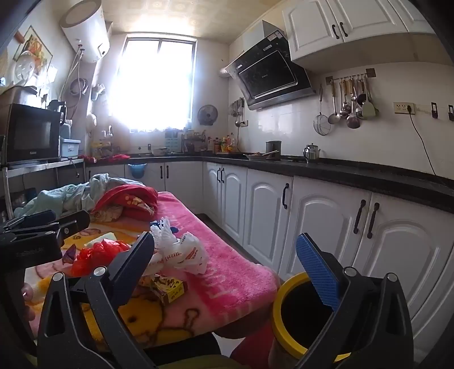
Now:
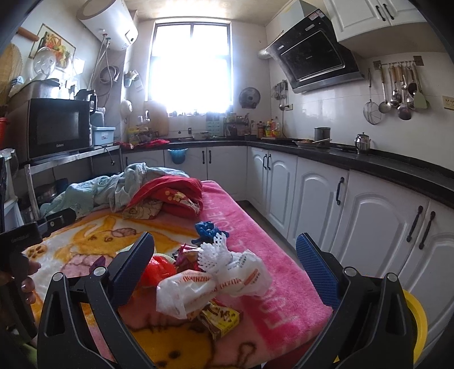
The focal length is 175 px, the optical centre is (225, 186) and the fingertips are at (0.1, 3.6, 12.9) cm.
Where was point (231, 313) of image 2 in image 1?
[175, 281]
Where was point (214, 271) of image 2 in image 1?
[161, 247]
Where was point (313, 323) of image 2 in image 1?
[251, 294]
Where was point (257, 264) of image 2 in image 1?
[195, 244]
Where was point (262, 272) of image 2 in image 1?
[200, 249]
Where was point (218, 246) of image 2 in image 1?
[163, 227]
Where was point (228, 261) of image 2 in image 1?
[173, 242]
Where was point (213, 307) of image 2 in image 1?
[162, 278]
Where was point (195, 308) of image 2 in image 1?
[145, 274]
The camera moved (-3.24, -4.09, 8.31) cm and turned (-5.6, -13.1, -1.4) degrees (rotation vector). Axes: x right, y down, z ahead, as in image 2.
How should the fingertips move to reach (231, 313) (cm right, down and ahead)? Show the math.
In image 1: (175, 281)
Lens distortion: too large to triangulate
Depth ≈ 18.3 cm
Right of the camera ≈ 0.7 cm
Down from the camera ≈ 16.6 cm
From the fingertips = (right, down, depth) − fingertips = (0.7, 16.6, 18.3) − (0.1, 3.6, 12.9) = (0.6, 13.0, 5.4) cm
Between the fingers? no
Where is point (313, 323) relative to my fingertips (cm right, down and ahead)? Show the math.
In image 1: (251, 294)
Lens distortion: too large to triangulate
Depth ≈ 17.5 cm
Right of the camera ≈ 13.2 cm
Down from the camera ≈ 20.5 cm
From the fingertips = (right, down, depth) − fingertips = (13.2, 20.5, 17.5) − (0.1, 3.6, 12.9) = (13.1, 16.9, 4.6) cm
Between the fingers? no
